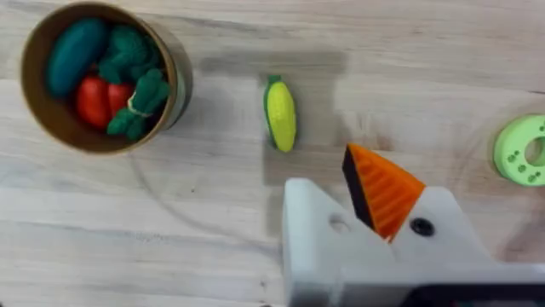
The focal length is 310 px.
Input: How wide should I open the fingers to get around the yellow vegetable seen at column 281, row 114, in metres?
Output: 0.036
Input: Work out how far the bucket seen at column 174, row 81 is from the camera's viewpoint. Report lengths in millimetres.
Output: 302
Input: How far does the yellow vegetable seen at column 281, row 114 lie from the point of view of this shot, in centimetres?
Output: 35.9
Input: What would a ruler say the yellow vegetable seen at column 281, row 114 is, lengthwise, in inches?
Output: 3.5
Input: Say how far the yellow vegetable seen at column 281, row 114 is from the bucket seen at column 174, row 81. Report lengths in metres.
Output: 0.123
